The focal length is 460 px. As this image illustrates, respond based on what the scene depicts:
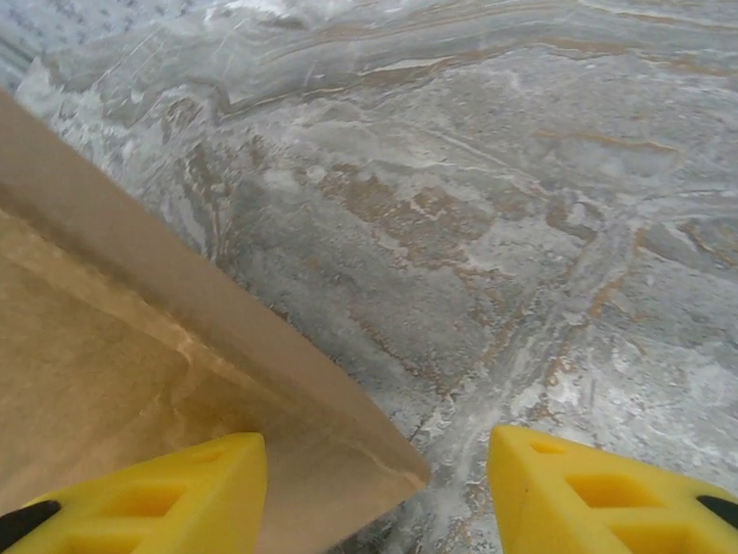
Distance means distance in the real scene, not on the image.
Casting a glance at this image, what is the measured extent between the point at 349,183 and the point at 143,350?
0.735 ft

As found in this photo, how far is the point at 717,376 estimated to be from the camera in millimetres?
170

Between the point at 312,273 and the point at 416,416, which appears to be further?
the point at 312,273

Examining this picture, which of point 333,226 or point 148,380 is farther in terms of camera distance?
point 333,226

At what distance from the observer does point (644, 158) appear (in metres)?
0.21

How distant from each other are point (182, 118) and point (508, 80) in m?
0.30

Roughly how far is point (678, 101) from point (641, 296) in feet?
0.32

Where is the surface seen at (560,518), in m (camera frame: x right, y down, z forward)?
(0.025, 0.032, 0.060)

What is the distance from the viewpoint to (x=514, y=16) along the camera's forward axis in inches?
10.82

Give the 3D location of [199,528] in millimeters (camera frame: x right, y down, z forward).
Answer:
(-23, 35, 62)

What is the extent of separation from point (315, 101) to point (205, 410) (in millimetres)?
290

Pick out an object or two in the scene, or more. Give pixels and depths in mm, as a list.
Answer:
- paper box (111,382): 84 mm
- grey table (521,230): 226 mm

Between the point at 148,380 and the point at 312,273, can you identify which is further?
the point at 312,273

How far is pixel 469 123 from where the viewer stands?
0.26 m

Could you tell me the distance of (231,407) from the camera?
3.61 inches

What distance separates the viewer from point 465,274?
0.763 ft

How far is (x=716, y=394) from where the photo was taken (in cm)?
16.8

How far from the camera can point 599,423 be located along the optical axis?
18.3 cm
